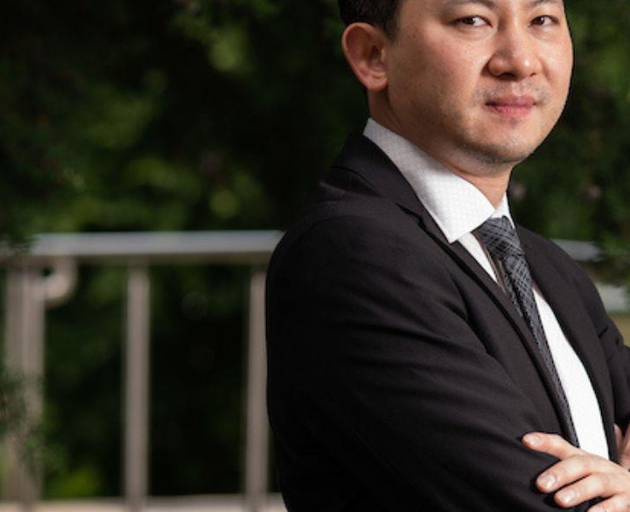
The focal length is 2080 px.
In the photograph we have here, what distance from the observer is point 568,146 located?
3549mm

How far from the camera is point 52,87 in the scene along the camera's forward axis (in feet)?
12.1

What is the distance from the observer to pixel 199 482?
14.8 meters

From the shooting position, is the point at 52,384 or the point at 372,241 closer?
the point at 372,241

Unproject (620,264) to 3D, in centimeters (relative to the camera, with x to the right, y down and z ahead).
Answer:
(52, 1, 354)

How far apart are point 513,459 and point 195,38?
6.69 ft

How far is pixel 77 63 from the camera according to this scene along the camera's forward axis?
373 centimetres

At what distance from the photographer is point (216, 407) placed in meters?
14.8

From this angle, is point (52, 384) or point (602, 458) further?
point (52, 384)

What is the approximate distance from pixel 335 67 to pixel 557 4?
1.69 meters

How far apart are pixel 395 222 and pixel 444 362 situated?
167mm

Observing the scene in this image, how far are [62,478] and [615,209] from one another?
36.9 feet

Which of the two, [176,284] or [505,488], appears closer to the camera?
[505,488]

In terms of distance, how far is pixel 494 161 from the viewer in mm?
2147

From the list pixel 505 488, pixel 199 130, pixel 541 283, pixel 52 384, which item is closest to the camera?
pixel 505 488

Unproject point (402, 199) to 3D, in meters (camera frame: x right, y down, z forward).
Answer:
(0.09, -0.06, 2.13)

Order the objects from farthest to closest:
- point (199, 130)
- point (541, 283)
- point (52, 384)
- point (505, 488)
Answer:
point (52, 384), point (199, 130), point (541, 283), point (505, 488)

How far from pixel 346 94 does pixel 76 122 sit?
515mm

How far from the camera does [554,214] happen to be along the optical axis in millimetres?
3795

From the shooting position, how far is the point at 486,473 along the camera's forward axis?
193cm

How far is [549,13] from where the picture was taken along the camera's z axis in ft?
7.03

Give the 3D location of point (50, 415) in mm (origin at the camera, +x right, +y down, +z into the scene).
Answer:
(-1597, 965, 12676)

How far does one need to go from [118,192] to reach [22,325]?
6.04 meters
